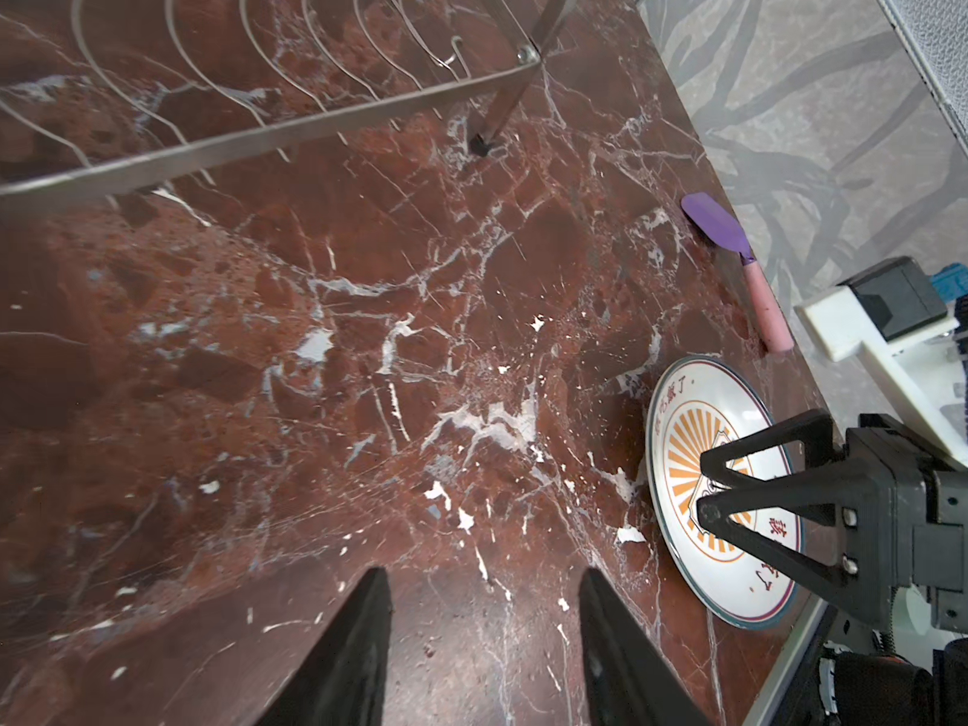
left or right from the gripper to the white plate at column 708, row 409	Right.
gripper advance to level with the white plate	25.3 cm.
